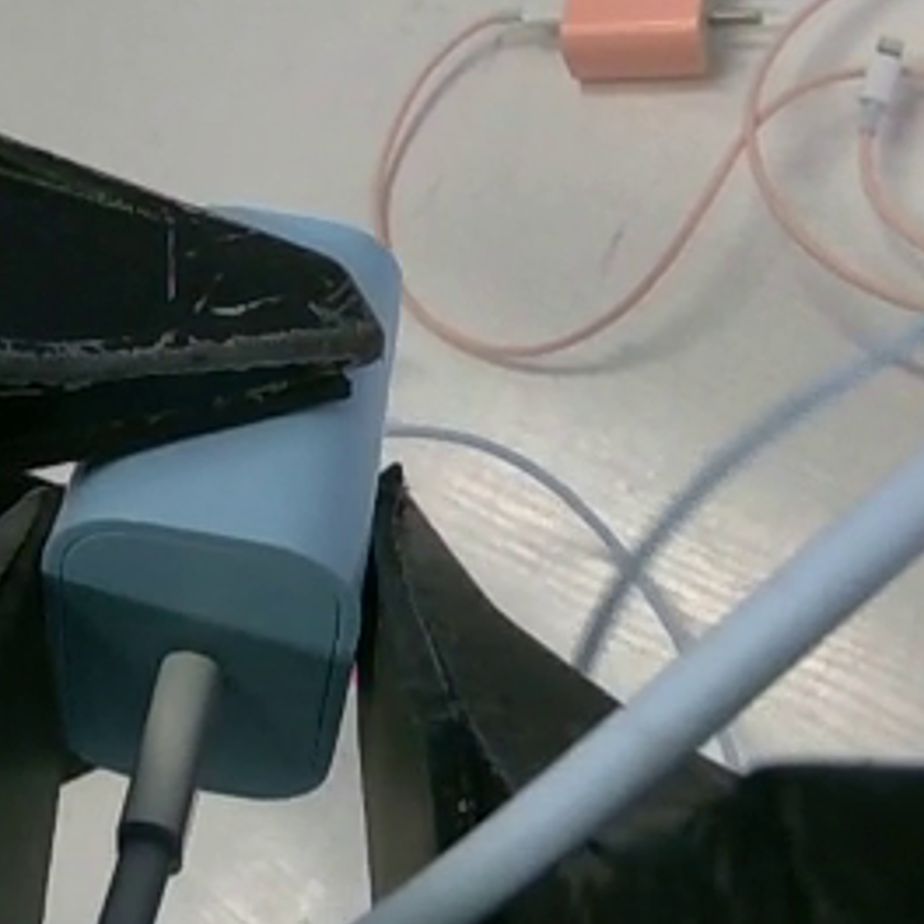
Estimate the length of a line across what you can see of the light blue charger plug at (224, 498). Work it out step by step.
Actual size ≈ 2.5 cm
Endpoints: (78, 476), (368, 521)
Size in the image = √((368 − 78)² + (521 − 476)²) = 293 px
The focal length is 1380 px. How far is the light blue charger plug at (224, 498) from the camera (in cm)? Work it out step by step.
Distance = focal length × actual size / size in the image = 1380 × 2.5 / 293 = 11.8 cm
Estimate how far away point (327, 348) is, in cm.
11.8
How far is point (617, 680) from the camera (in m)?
0.37
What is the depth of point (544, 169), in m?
0.44
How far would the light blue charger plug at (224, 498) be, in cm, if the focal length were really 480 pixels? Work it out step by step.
Distance = focal length × actual size / size in the image = 480 × 2.5 / 293 = 4.1 cm
